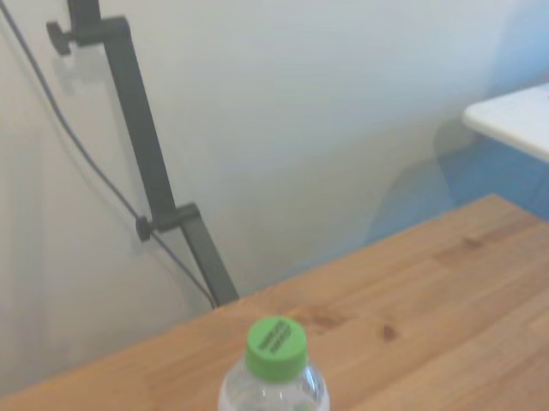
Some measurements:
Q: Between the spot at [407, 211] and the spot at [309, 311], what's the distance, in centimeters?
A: I'd say 72.0cm.
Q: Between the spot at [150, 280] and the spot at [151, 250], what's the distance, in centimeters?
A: I'd say 6.3cm.
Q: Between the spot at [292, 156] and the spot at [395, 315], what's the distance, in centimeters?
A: I'd say 42.8cm.
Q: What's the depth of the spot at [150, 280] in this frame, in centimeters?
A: I'd estimate 87.2cm.
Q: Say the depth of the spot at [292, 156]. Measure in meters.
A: Roughly 0.896m from the viewpoint.
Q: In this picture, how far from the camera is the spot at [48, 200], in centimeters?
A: That's 69.7cm.
